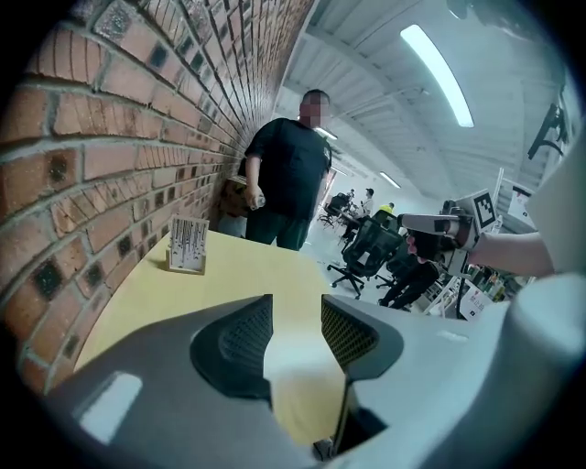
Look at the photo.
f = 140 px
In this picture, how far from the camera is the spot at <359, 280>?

1.952 meters

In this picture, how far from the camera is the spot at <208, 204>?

0.813 meters

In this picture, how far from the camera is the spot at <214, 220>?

1.152 meters

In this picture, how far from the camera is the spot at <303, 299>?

0.393 meters

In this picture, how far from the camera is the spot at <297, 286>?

0.434 meters

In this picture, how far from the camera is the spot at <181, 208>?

0.448 meters

